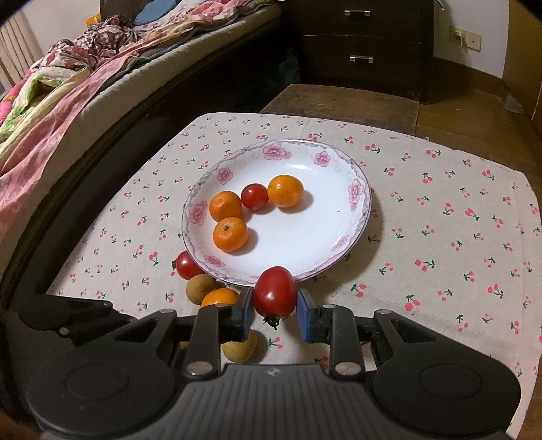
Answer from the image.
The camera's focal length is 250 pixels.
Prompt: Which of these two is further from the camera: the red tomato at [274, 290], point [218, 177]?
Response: point [218, 177]

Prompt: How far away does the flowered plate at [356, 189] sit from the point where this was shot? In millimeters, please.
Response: around 232 mm

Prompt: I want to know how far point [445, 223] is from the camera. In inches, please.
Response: around 8.4 in

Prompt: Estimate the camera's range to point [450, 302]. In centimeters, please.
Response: around 17.3 cm

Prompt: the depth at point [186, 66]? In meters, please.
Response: around 0.448 m

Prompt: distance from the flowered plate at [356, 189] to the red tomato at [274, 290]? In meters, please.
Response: around 0.143 m

